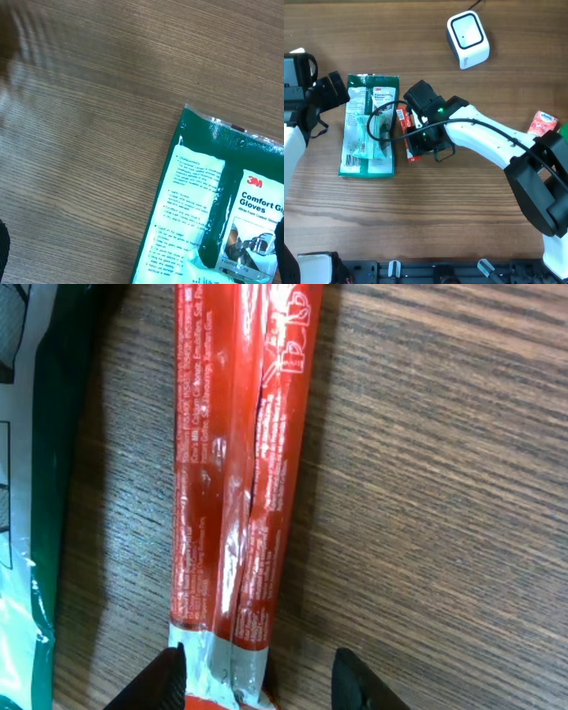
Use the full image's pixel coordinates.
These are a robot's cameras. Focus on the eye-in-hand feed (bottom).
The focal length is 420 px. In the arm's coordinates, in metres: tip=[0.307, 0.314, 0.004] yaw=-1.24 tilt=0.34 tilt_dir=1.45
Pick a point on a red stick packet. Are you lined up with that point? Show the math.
Red stick packet: pixel (237, 477)
Going straight down, the gripper lands at: (258, 666)
Error right in the image ≈ -0.005 m
Error up in the image ≈ 0.043 m
Image right, in the arm's axes = (cos(yaw), sin(yaw)) = (cos(-1.24), sin(-1.24)) = (0.325, -0.946)
Image up, in the arm's axes = (-sin(yaw), cos(yaw)) = (0.946, 0.325)
Move = error right × image right + error up × image up = -0.005 × (0.325, -0.946) + 0.043 × (0.946, 0.325) = (0.039, 0.019) m
Target = tip + move = (0.307, 0.314) + (0.039, 0.019) = (0.346, 0.333) m
Length of the move = √(0.039² + 0.019²) = 0.043 m
Lined up (within 0.02 m)? 0.043 ≥ 0.02, so no
